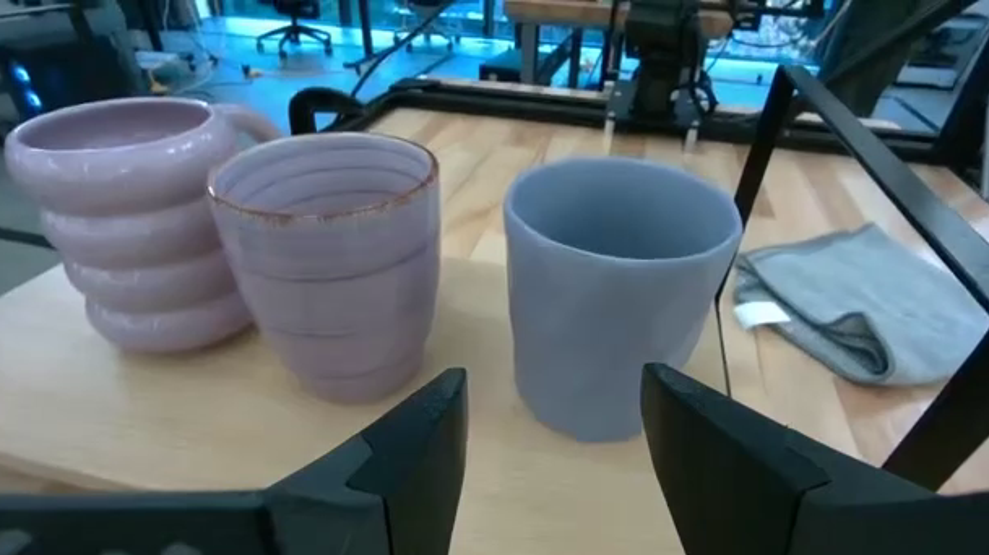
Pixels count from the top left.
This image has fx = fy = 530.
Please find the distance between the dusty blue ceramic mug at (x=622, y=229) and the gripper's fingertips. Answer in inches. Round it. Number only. 6
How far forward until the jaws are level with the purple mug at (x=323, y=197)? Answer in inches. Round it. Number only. 6
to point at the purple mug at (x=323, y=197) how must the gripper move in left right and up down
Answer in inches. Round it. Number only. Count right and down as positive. [-4, -1]
